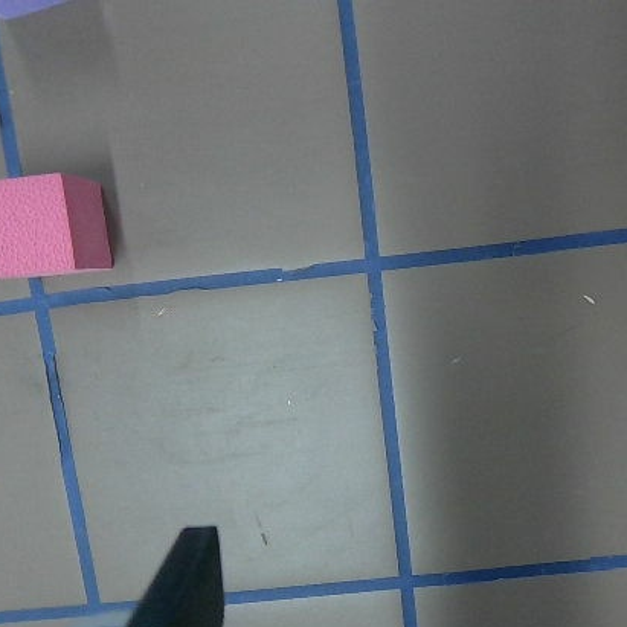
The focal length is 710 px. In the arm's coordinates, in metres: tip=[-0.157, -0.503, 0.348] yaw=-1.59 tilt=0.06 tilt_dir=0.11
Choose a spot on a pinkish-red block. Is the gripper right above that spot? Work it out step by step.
Pinkish-red block: pixel (40, 225)
Going straight down, the gripper lands at: (415, 345)
Gap right in the image: about -0.234 m
Gap up in the image: about 0.086 m
Image right, in the arm's axes = (cos(yaw), sin(yaw)) = (cos(-1.59), sin(-1.59)) = (-0.019, -1.000)
Image up, in the arm's axes = (-sin(yaw), cos(yaw)) = (1.000, -0.019)
Move = gap right * image right + gap up * image up = -0.234 * (-0.019, -1.000) + 0.086 * (1.000, -0.019) = (0.090, 0.232) m
Target = tip + move = (-0.157, -0.503) + (0.090, 0.232) = (-0.067, -0.271) m
Distance to move = sqrt(0.090^2 + 0.232^2) = 0.249 m
Lined up (within 0.02 m)? 0.249 >= 0.02, so no
